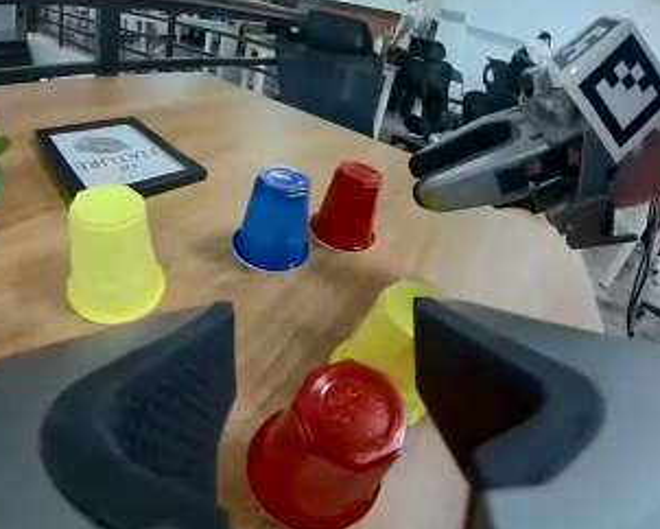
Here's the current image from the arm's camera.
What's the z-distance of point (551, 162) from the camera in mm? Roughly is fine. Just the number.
191
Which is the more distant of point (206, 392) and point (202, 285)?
point (202, 285)
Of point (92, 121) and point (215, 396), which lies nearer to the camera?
point (215, 396)
